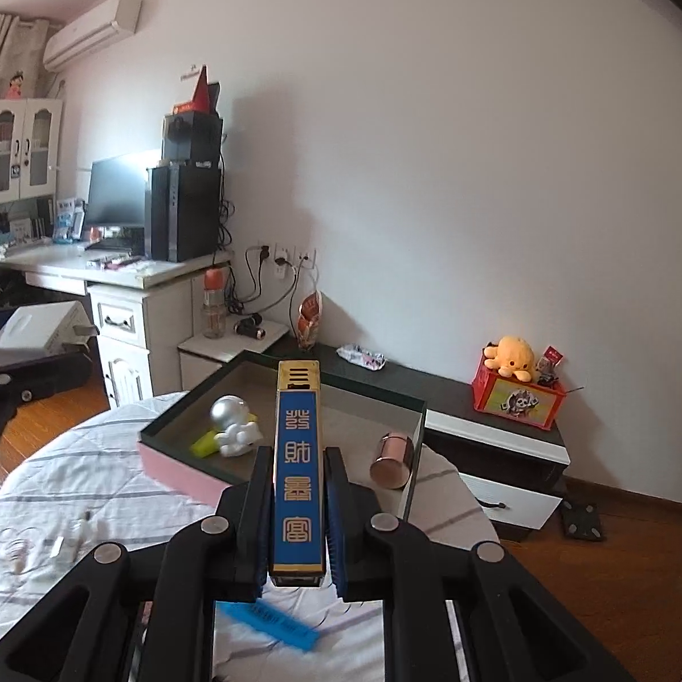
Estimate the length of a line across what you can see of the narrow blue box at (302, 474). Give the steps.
Physical size: about 1.4 cm
Endpoints: (274, 474), (323, 474)
Apparent size = 323 - 274 = 49 px
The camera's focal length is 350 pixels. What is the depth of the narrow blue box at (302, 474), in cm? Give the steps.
Distance from the camera = focal length * physical size / apparent size = 350 * 1.4 / 49 = 10.0 cm
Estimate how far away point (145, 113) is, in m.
1.327
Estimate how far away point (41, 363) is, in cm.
12.5
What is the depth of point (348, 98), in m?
1.027
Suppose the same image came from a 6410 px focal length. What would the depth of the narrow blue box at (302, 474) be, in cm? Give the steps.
Distance from the camera = focal length * physical size / apparent size = 6410 * 1.4 / 49 = 183.1 cm
